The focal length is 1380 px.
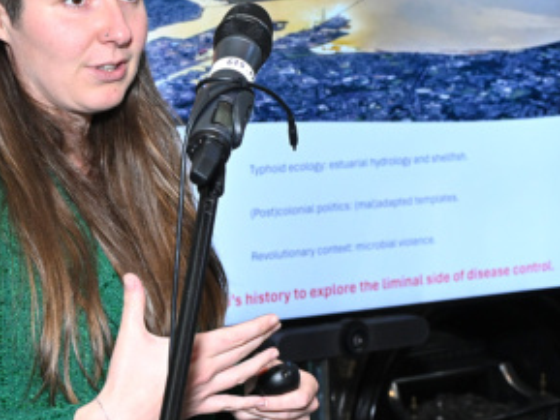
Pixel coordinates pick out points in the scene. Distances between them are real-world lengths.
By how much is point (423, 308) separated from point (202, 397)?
6.74ft

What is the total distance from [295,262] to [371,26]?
23.3 inches

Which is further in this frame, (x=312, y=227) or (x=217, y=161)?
(x=312, y=227)

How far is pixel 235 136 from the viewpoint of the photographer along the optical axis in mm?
1232

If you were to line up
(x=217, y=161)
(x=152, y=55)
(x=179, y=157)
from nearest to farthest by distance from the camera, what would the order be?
(x=217, y=161), (x=179, y=157), (x=152, y=55)

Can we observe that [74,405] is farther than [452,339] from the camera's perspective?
No

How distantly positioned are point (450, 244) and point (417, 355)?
0.80 metres

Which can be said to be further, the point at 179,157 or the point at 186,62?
the point at 186,62

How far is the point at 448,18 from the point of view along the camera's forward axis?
11.1 ft

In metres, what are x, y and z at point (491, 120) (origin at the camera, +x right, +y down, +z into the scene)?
(0.53, -0.22, 3.44)

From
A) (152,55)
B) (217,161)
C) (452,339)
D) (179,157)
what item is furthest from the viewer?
(452,339)

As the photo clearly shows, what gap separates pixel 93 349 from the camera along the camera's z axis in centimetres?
151

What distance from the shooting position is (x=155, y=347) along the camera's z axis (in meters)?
1.28

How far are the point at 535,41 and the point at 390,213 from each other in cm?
65

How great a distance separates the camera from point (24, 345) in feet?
4.82

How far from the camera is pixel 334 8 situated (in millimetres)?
3198

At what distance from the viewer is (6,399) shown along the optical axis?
1465 mm

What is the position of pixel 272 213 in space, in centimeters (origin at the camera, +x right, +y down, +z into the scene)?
(-2, 1, 311)

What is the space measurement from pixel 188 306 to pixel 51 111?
0.54 meters

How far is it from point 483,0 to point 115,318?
2130 mm

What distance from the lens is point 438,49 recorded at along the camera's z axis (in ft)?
11.1

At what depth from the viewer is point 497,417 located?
4028 mm

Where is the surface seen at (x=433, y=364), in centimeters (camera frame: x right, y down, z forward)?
(46, 47, 416)
